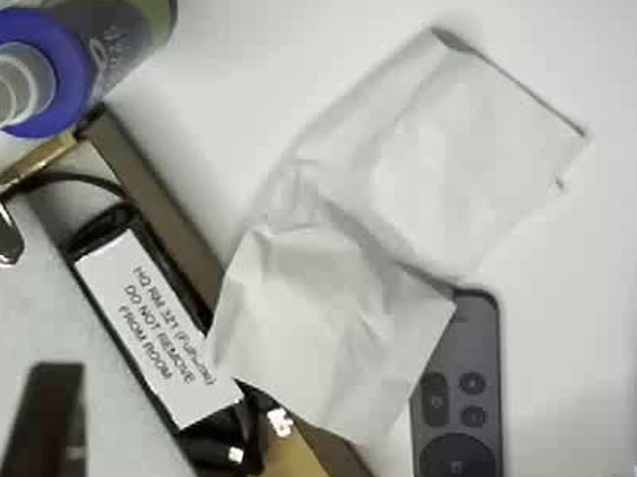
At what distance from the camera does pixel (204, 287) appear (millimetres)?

572

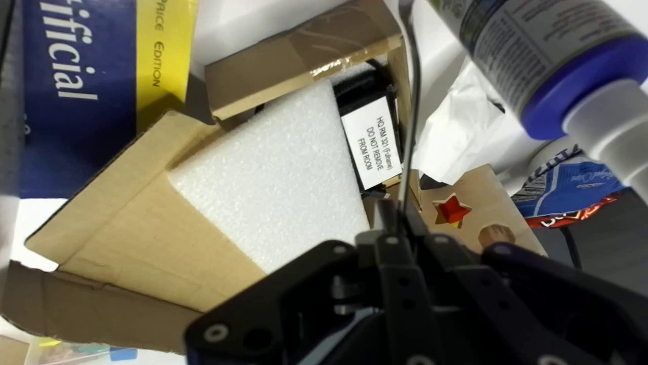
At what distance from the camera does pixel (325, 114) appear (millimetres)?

240

